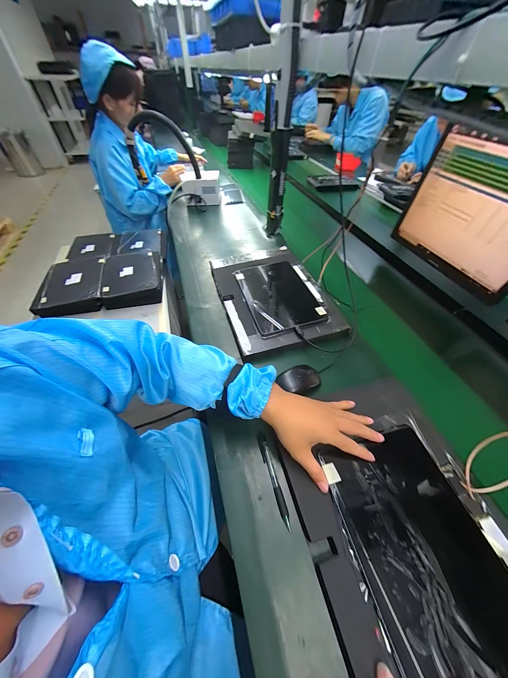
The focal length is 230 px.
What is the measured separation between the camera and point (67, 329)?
28.6 centimetres

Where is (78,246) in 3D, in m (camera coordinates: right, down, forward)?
(-0.713, -0.375, 0.936)

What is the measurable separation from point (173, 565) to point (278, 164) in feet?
3.040

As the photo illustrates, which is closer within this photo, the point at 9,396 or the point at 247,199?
the point at 9,396

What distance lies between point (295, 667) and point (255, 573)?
0.085 metres

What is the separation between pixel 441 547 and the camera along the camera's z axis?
58.8 centimetres

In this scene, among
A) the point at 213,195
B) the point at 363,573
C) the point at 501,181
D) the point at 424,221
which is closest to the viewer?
the point at 363,573

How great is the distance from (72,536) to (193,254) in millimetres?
735

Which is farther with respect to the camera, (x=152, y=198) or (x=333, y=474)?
(x=152, y=198)

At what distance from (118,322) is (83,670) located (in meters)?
0.307

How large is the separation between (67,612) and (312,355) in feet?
1.546

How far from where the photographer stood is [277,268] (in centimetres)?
97.2

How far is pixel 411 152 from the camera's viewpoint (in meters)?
1.224

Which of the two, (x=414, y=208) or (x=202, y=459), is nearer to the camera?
(x=202, y=459)

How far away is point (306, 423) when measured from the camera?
1.072 ft

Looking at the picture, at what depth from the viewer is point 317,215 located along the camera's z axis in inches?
40.17

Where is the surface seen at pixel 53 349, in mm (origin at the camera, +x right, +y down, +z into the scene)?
(-210, 11, 242)

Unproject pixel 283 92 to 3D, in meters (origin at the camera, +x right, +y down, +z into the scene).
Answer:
(0.071, -0.597, 0.557)

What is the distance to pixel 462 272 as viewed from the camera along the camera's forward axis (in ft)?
1.949

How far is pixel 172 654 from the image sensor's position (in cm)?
27.7

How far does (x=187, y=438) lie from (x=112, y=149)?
116.8cm

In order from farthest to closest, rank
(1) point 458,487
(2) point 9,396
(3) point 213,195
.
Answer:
(3) point 213,195 > (1) point 458,487 > (2) point 9,396

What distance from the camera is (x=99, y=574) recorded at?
0.718 ft
